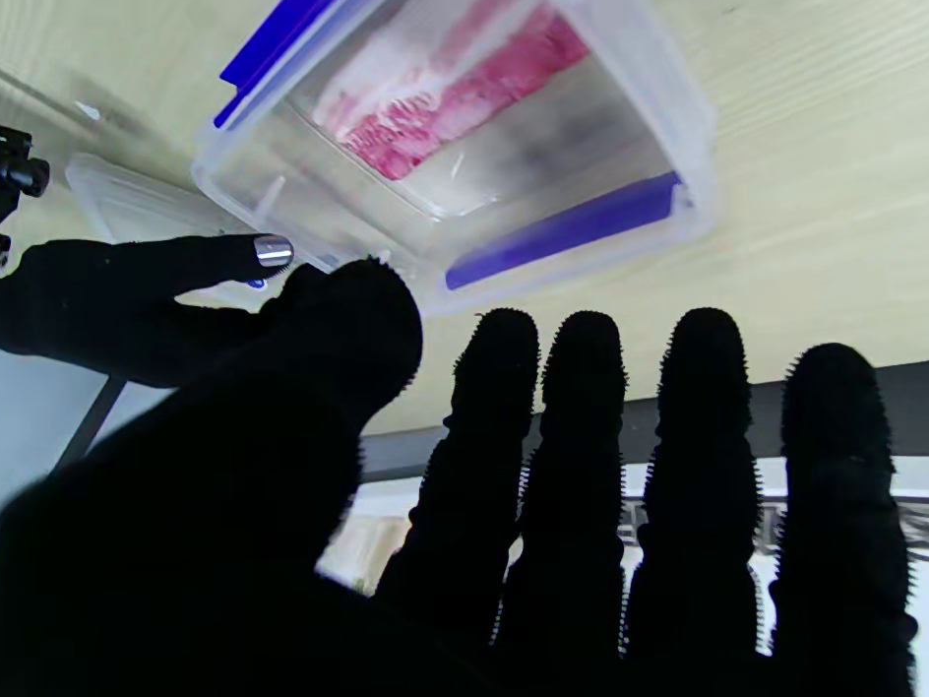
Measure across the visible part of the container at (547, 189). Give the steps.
True size: about 29.1 cm
Edges: (200, 155), (711, 155)
Size in pixels = 711 - 200 = 511 px
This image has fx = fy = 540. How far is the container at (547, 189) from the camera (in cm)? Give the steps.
Depth = focal length * true size / size in pixels = 540 * 29.1 / 511 = 30.8 cm
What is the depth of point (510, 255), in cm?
32.7
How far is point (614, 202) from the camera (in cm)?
28.5
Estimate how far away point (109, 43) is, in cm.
26.3
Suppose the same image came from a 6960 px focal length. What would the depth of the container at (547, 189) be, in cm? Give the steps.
Depth = focal length * true size / size in pixels = 6960 * 29.1 / 511 = 396.4 cm
